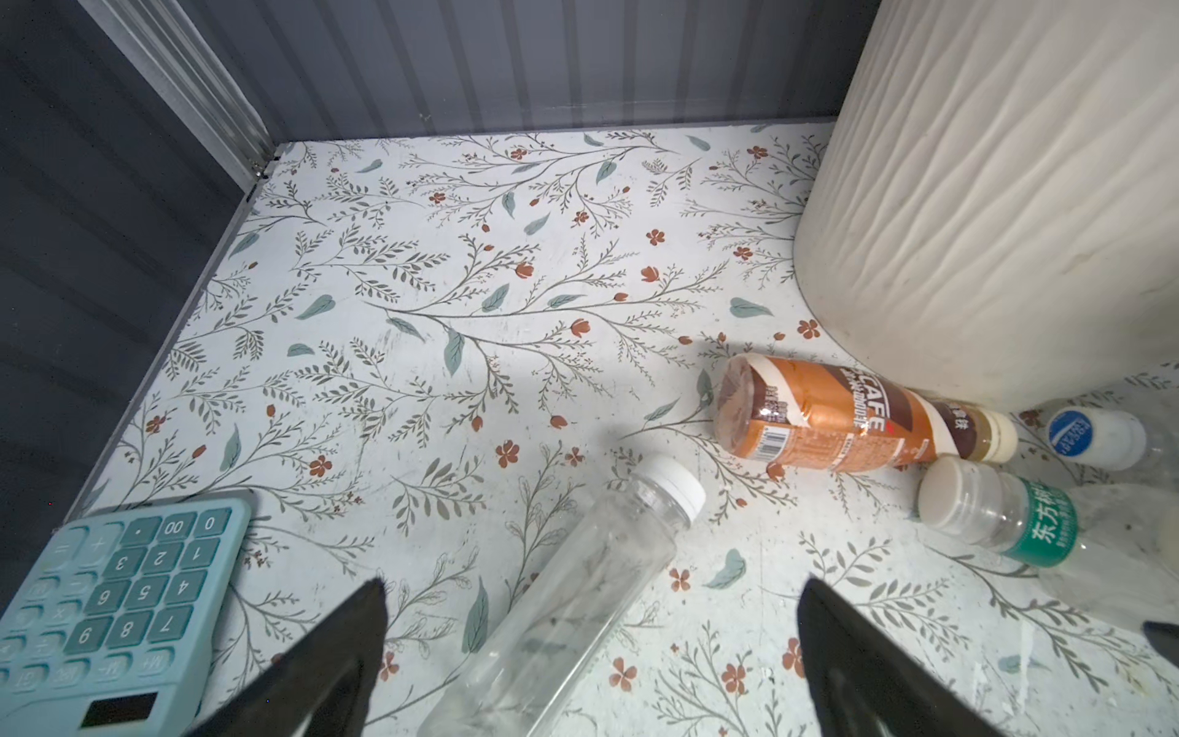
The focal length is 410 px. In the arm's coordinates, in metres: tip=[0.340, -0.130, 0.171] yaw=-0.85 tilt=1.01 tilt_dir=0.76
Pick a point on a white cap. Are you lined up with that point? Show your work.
White cap: at (672, 488)
Going straight down, the gripper lands at: (598, 622)
Error right in the image ≈ 0.038 m
Error up in the image ≈ 0.055 m
Image right, in the arm's axes = (cos(yaw), sin(yaw)) = (cos(-0.85), sin(-0.85)) = (0.660, -0.751)
Image up, in the arm's axes = (-sin(yaw), cos(yaw)) = (0.751, 0.660)
Move = error right × image right + error up × image up = 0.038 × (0.660, -0.751) + 0.055 × (0.751, 0.660) = (0.066, 0.008) m
Goal = tip + move = (0.340, -0.130) + (0.066, 0.008) = (0.406, -0.122) m
Distance to move = √(0.066² + 0.008²) = 0.066 m
Lined up (within 0.02 m)? 0.066 ≥ 0.02, so no
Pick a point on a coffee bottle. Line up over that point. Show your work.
Coffee bottle: at (823, 415)
Going straight down, the gripper lands at: (598, 622)
Error right in the image ≈ 0.118 m
Error up in the image ≈ 0.087 m
Image right, in the arm's axes = (cos(yaw), sin(yaw)) = (cos(-0.85), sin(-0.85)) = (0.660, -0.751)
Image up, in the arm's axes = (-sin(yaw), cos(yaw)) = (0.751, 0.660)
Move = error right × image right + error up × image up = 0.118 × (0.660, -0.751) + 0.087 × (0.751, 0.660) = (0.143, -0.031) m
Goal = tip + move = (0.340, -0.130) + (0.143, -0.031) = (0.483, -0.161) m
Distance to move = √(0.143² + (-0.031)²) = 0.146 m
Lined up to begin with (within 0.02 m)? 0.146 ≥ 0.02, so no
